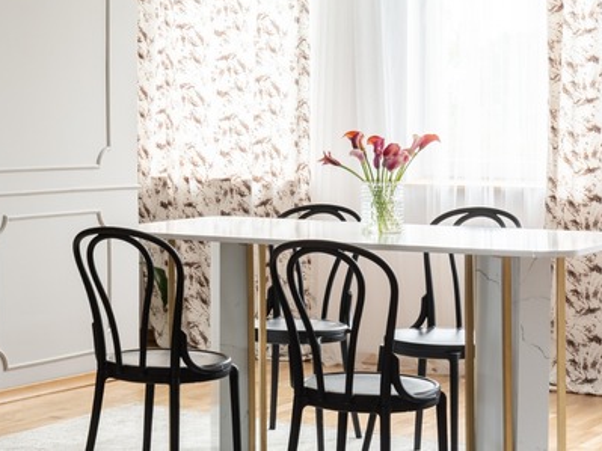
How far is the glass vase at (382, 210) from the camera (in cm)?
429.7
